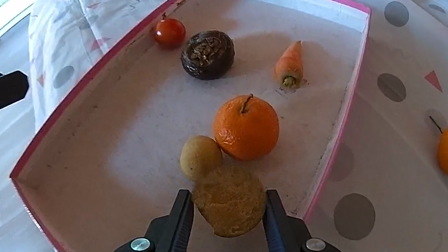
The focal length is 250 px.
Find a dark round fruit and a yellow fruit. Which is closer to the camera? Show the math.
Dark round fruit: pixel (208, 53), depth ~ 18.5 cm
Yellow fruit: pixel (202, 155), depth ~ 14.3 cm
Compare the depths: 14.3 < 18.5
Closer: yellow fruit
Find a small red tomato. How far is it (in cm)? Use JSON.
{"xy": [170, 31], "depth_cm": 21.0}
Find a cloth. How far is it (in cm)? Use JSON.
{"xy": [436, 60], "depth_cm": 19.9}
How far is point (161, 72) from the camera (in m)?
0.21
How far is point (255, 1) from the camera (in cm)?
25.5
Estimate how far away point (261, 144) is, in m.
0.14
